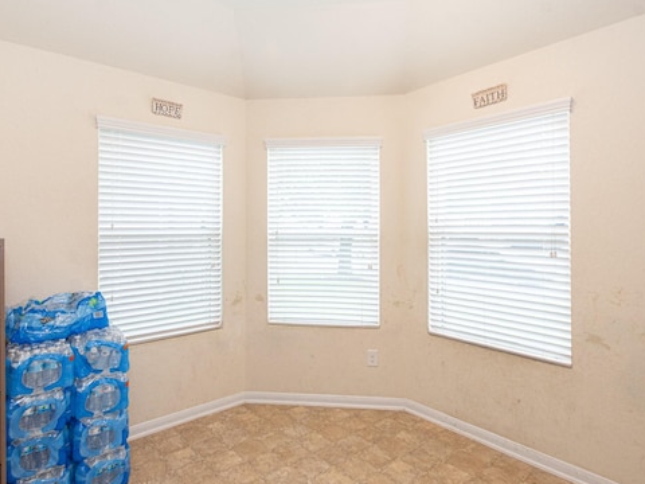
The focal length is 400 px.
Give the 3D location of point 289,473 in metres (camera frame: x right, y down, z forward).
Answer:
(-0.20, 1.38, 2.37)

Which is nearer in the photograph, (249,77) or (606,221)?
(606,221)

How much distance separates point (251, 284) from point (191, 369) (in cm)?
80

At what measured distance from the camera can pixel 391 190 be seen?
10.5ft

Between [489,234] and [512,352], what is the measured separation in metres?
0.77

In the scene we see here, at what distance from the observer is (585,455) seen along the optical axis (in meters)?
2.36

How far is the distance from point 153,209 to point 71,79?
96 centimetres

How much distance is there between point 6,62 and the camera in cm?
217

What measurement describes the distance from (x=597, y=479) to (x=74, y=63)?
394cm

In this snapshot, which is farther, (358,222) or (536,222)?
(358,222)

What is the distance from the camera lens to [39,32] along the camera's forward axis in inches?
86.9

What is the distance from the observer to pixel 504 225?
2657 millimetres

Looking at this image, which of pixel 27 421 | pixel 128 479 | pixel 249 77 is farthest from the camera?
pixel 249 77

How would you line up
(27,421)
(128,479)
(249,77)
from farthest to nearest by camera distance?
(249,77)
(128,479)
(27,421)

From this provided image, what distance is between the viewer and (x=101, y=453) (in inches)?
83.4

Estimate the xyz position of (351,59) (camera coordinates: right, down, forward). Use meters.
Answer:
(0.20, -1.34, 2.90)

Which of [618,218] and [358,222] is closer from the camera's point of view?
[618,218]

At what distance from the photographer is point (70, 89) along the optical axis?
94.4 inches

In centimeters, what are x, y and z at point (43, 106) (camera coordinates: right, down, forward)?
(-172, -83, 231)

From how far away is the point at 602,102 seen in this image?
2.24 meters

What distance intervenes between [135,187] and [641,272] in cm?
307

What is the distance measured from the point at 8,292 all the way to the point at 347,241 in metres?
2.30

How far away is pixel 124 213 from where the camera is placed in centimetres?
266
